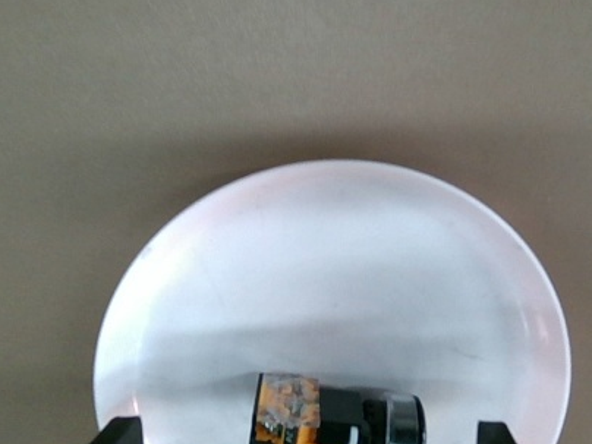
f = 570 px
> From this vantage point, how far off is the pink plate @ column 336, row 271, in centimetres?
22.6 centimetres
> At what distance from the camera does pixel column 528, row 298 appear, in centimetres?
21.5 centimetres
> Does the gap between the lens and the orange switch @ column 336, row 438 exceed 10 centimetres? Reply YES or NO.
YES
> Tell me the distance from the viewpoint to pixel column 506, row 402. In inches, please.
9.2 inches
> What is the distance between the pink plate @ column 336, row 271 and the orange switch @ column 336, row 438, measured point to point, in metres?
0.063 metres
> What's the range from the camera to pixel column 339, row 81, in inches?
8.3 inches
